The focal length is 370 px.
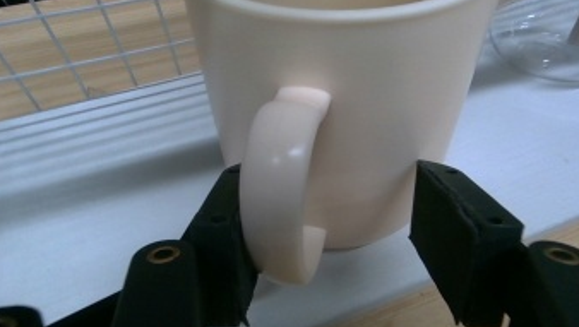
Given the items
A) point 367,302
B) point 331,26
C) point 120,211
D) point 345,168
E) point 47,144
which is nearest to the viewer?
point 331,26

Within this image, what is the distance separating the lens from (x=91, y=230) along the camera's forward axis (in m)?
0.150

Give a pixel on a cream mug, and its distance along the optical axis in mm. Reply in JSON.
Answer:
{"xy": [350, 93], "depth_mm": 77}

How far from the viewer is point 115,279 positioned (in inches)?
5.33

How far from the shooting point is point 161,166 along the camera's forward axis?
0.553ft

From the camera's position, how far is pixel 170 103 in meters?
0.197

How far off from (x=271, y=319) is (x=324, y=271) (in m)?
0.024

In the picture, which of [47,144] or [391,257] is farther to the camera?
[47,144]

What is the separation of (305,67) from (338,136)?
0.060 ft

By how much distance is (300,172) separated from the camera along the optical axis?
6.8 cm

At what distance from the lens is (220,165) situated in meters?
0.167

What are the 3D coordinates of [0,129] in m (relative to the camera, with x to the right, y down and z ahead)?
(-0.146, -0.017, 0.192)

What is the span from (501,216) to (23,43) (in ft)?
1.053

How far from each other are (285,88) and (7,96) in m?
0.231

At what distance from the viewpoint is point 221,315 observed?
0.239 feet

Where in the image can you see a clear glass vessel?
(574,35)

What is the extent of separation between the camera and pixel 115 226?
0.150 m

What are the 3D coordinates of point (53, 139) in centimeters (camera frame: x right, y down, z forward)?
(-11.5, -1.2, 18.4)

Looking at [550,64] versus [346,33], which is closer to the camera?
[346,33]
